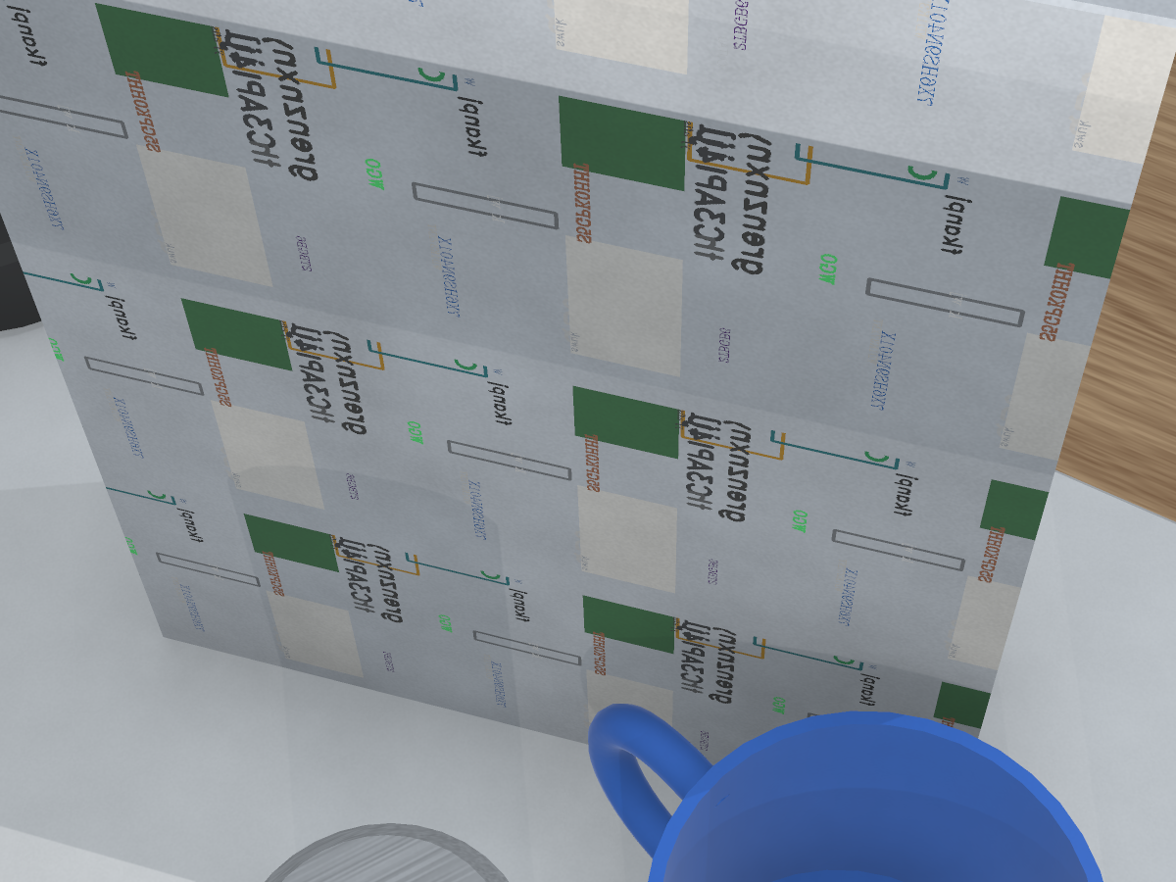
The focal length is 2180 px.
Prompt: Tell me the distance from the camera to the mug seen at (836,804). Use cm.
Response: 48.2 cm

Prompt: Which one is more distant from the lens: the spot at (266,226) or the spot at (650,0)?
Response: the spot at (266,226)

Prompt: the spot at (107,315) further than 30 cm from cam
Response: yes

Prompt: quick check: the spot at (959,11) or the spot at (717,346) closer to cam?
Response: the spot at (959,11)

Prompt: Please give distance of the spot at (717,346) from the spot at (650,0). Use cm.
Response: 8.2 cm

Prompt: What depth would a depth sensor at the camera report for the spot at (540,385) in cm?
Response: 41.2 cm

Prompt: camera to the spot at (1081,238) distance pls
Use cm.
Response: 33.6 cm

